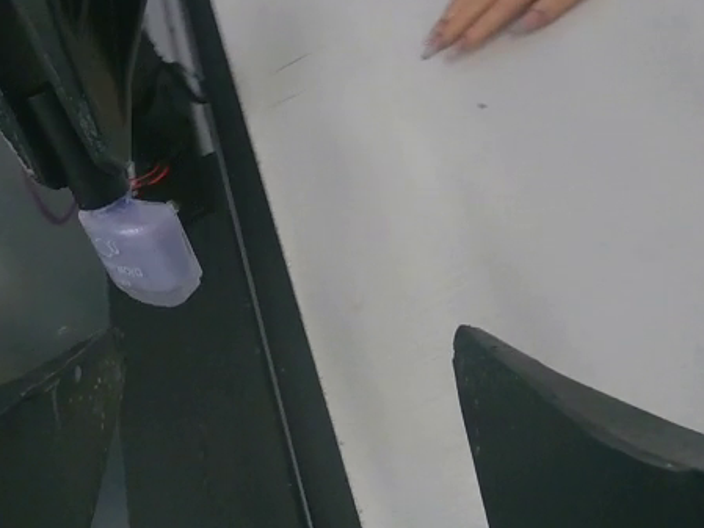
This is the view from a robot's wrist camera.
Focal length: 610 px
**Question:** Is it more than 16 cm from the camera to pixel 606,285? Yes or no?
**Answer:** yes

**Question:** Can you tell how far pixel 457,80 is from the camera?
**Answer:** 50.9 cm

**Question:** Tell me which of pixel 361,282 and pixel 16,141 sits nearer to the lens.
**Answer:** pixel 16,141

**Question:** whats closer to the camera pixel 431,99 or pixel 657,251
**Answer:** pixel 657,251

